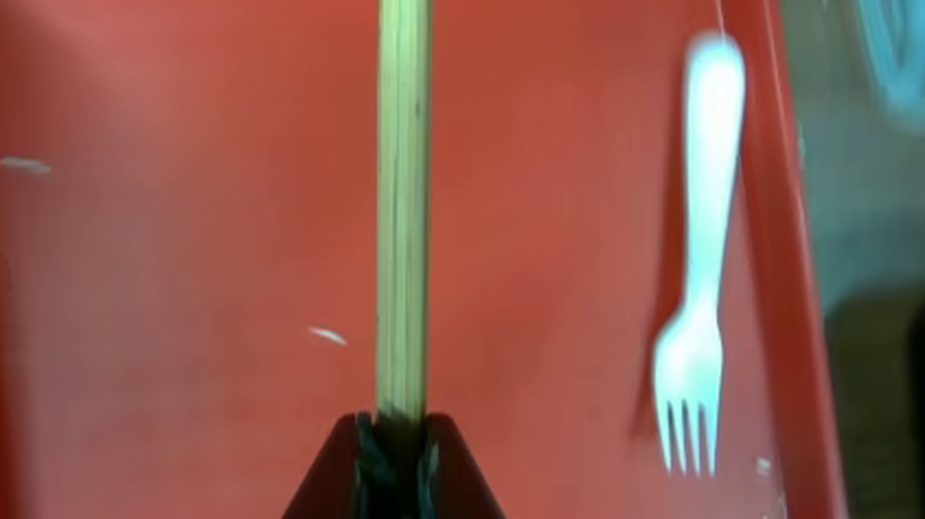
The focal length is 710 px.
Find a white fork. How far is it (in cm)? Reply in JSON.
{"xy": [698, 244], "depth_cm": 26.7}
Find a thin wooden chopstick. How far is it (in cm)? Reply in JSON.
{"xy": [402, 90], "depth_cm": 9.8}
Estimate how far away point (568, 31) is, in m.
0.274
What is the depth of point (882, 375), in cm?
28.3
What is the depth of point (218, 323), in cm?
25.2
